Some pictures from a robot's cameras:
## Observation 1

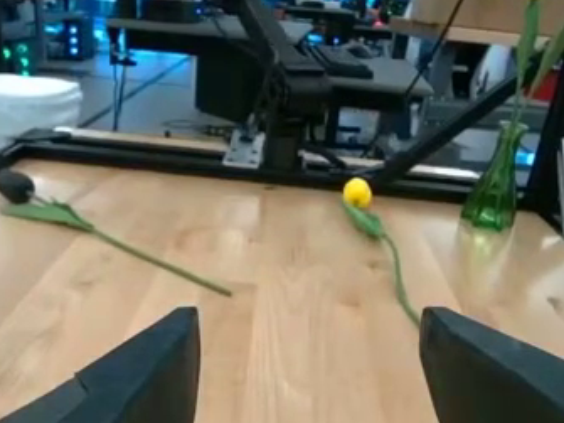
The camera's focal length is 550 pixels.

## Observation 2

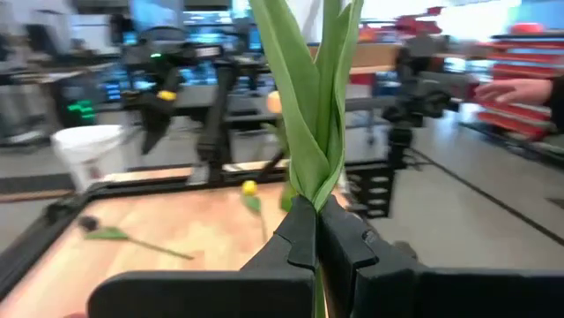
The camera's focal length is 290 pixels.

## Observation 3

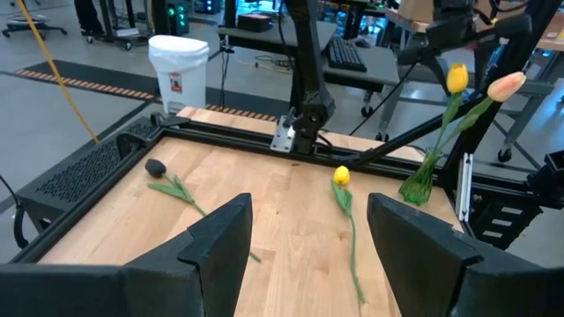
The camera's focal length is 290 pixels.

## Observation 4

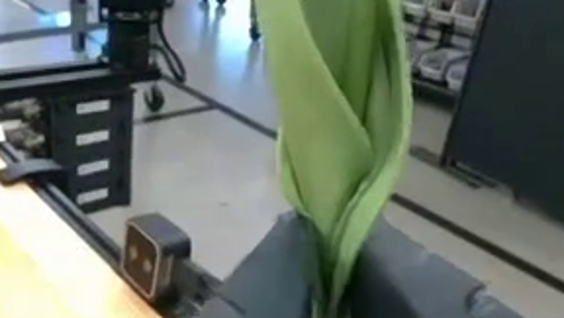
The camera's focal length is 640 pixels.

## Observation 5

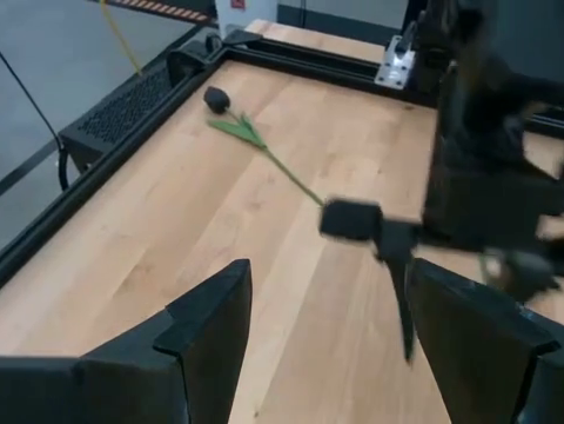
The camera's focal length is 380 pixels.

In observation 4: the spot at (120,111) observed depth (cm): 88.7
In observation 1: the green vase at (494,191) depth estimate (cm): 70.2
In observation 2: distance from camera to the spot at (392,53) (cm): 289.7
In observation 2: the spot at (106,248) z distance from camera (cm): 63.6
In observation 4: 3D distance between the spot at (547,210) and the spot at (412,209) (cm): 55.8
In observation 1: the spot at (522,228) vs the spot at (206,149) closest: spot at (522,228)
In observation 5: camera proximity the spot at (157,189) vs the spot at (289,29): spot at (157,189)
